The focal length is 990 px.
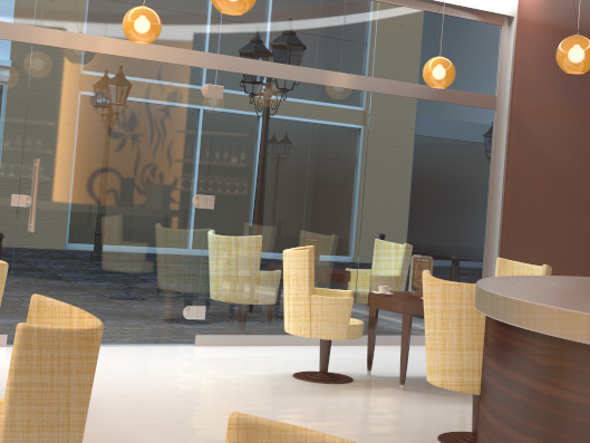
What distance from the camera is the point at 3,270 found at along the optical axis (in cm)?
469

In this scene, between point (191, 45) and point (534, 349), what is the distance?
5.96 m

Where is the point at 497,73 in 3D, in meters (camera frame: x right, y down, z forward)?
(2.16, -1.58, 10.37)

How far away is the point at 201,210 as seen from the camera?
8.97 meters

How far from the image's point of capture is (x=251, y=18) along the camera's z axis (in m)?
9.07

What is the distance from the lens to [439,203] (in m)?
10.1

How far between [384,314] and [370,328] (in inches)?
70.8

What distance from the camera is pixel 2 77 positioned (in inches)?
320

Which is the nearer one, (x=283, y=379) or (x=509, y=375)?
(x=509, y=375)

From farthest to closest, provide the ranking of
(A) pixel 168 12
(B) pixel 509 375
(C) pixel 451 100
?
(C) pixel 451 100 > (A) pixel 168 12 > (B) pixel 509 375

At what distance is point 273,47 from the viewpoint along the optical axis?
9.19 meters

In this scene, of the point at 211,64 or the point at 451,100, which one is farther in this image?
the point at 451,100

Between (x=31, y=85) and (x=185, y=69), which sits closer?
(x=31, y=85)

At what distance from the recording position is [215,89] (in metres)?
8.95

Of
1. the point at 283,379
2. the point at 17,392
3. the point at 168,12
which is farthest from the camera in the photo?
the point at 168,12

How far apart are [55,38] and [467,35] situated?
14.0ft

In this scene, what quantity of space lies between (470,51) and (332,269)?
2732 millimetres

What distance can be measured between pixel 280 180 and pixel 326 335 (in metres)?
2.20

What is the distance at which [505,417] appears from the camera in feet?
12.1

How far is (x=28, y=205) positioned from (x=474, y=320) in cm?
420

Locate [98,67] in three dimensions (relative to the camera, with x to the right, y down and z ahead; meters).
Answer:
(-1.67, -1.32, 8.47)

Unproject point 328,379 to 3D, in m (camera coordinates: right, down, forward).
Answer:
(0.26, 1.23, 7.75)

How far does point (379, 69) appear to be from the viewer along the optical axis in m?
9.72
